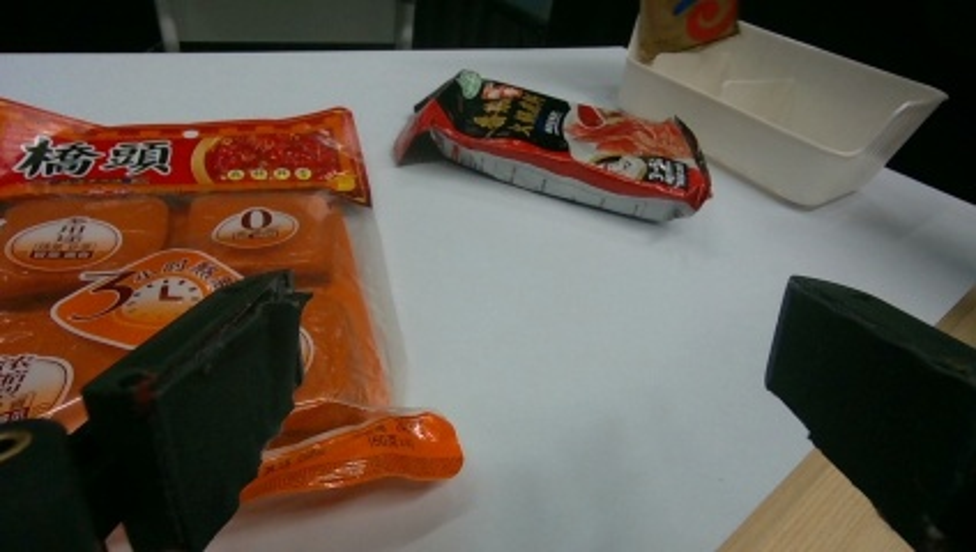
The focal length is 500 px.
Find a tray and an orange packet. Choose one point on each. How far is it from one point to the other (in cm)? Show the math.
Tray: at (795, 113), depth ≈ 48.3 cm
Orange packet: at (173, 251), depth ≈ 19.9 cm
Difference across the image ≈ 45.0 cm
Depth difference = 48.3 - 19.9 = 28.4 cm
Distance = sqrt(difference across the image^2 + depth difference^2) = sqrt(45.0^2 + 28.4^2) = 53.2 cm
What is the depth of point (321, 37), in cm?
169.2
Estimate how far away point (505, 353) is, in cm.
22.0
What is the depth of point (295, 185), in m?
0.273
